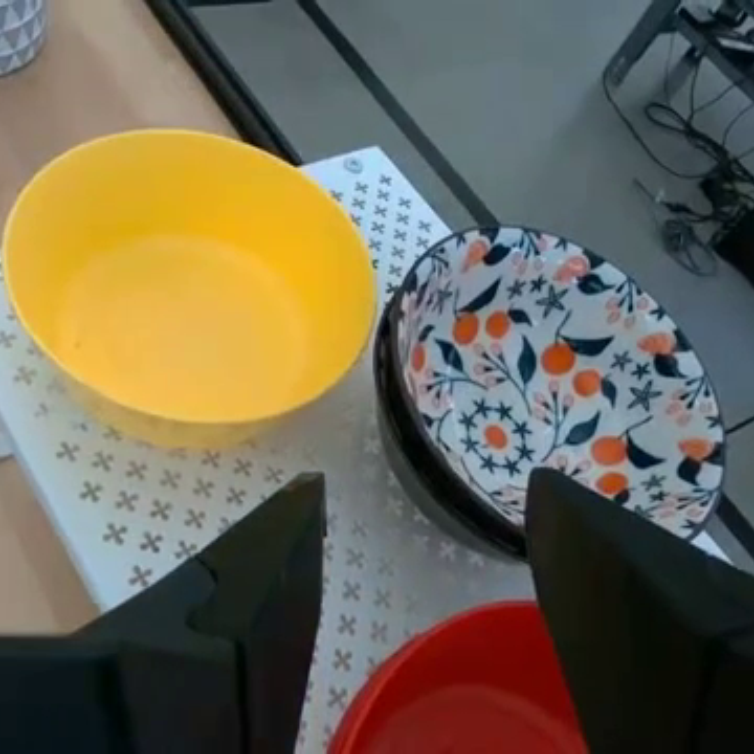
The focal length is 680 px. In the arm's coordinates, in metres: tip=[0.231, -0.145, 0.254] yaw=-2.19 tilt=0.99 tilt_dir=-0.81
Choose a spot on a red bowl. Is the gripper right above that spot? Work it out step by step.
Red bowl: pixel (461, 685)
Going straight down, the gripper lands at: (221, 728)
Offset right in the image ≈ 0.056 m
Offset up in the image ≈ -0.004 m
Image right, in the arm's axes = (cos(yaw), sin(yaw)) = (cos(-2.19), sin(-2.19)) = (-0.580, -0.814)
Image up, in the arm's axes = (-sin(yaw), cos(yaw)) = (0.814, -0.580)
Move = offset right * image right + offset up * image up = 0.056 * (-0.580, -0.814) + (-0.004) * (0.814, -0.580) = (-0.036, -0.043) m
New position = tip + move = (0.231, -0.145) + (-0.036, -0.043) = (0.195, -0.188) m
Distance to move = sqrt((-0.036)^2 + (-0.043)^2) = 0.056 m
Lined up (within 0.02 m)? 0.056 >= 0.02, so no
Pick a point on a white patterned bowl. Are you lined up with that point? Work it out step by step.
White patterned bowl: pixel (558, 375)
Going straight down, the gripper lands at: (221, 728)
Offset right in the image ≈ 0.096 m
Offset up in the image ≈ 0.105 m
Image right, in the arm's axes = (cos(yaw), sin(yaw)) = (cos(-2.19), sin(-2.19)) = (-0.580, -0.814)
Image up, in the arm's axes = (-sin(yaw), cos(yaw)) = (0.814, -0.580)
Move = offset right * image right + offset up * image up = 0.096 * (-0.580, -0.814) + 0.105 * (0.814, -0.580) = (0.030, -0.139) m
New position = tip + move = (0.231, -0.145) + (0.030, -0.139) = (0.261, -0.284) m
Distance to move = sqrt(0.030^2 + (-0.139)^2) = 0.142 m
Lined up (within 0.02 m)? 0.142 >= 0.02, so no
